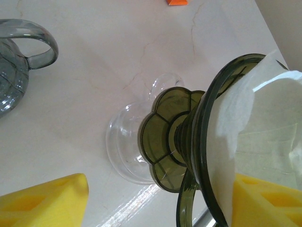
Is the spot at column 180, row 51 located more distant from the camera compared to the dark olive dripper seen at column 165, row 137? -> Yep.
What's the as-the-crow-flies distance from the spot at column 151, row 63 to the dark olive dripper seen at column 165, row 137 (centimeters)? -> About 16.7 centimeters.
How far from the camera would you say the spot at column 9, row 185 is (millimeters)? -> About 182 millimeters.
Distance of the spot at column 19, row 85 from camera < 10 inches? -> Yep.
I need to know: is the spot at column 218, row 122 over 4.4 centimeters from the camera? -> Yep.
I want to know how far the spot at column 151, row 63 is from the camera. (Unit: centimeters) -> About 29.4 centimeters.
